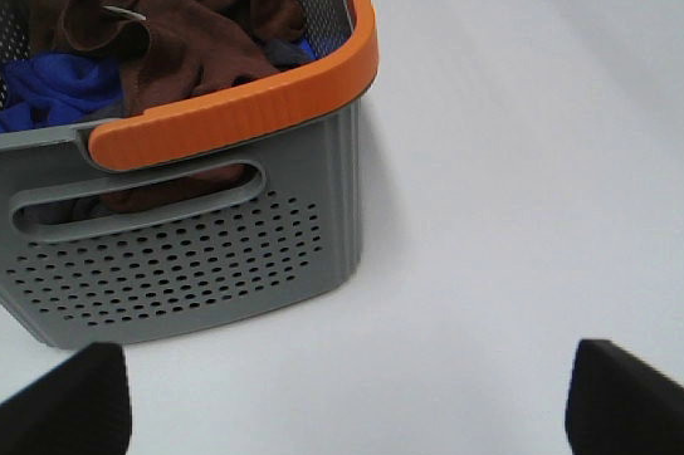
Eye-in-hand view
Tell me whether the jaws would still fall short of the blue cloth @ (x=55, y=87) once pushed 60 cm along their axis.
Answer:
Nope.
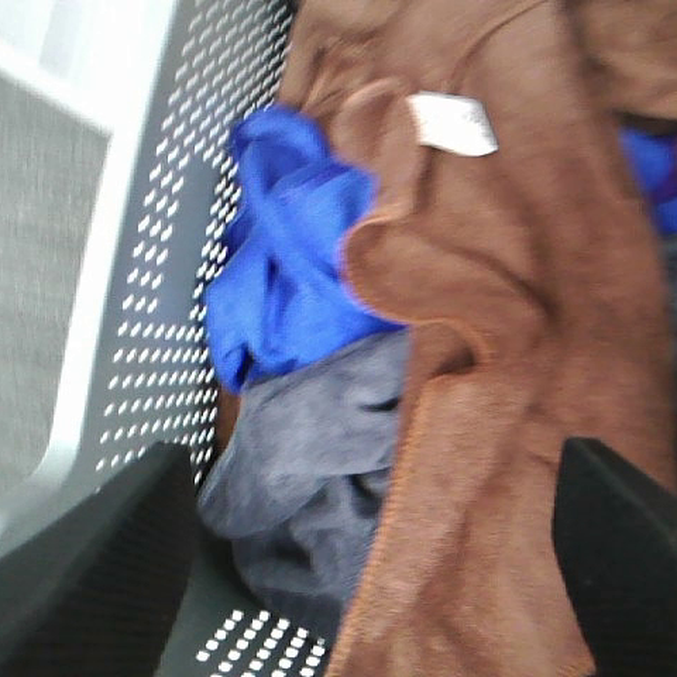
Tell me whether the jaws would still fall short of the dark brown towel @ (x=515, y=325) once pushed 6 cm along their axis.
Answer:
Yep.
